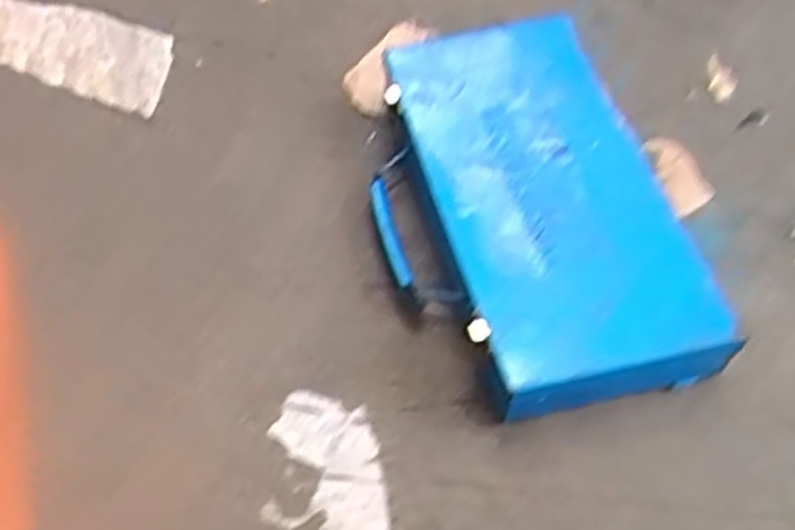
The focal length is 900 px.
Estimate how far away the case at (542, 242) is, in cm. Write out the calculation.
Opposite edges: (486, 26), (629, 395)
Physical span ~ 27.7 cm
Span in the image = sqrt((629 - 486)**2 + (395 - 26)**2) = 396 px
Distance = focal length * physical span / span in the image = 900 * 27.7 / 396 = 63.0 cm
